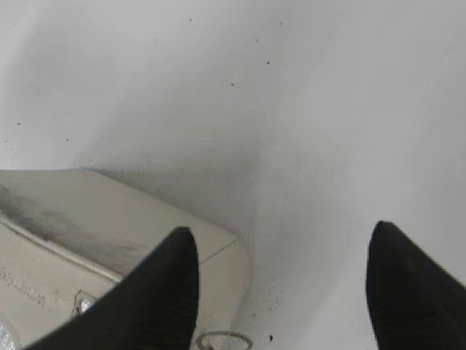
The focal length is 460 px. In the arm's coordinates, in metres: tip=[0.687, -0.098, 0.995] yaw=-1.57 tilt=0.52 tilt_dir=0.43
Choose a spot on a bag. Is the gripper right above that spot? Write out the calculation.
Bag: pixel (99, 216)
Spot straight below the gripper: (345, 214)
Offset right in the picture ~ -0.140 m
Offset up in the picture ~ 0.001 m
Picture right, in the arm's axes = (cos(yaw), sin(yaw)) = (cos(-1.57), sin(-1.57)) = (0.001, -1.000)
Picture up, in the arm's axes = (-sin(yaw), cos(yaw)) = (1.000, 0.001)
Move = offset right * picture right + offset up * picture up = -0.140 * (0.001, -1.000) + 0.001 * (1.000, 0.001) = (0.001, 0.140) m
Target = tip + move = (0.687, -0.098) + (0.001, 0.140) = (0.688, 0.042) m
Length of the move = sqrt(0.001**2 + 0.140**2) = 0.140 m
Lined up (within 0.02 m)? 0.140 >= 0.02, so no
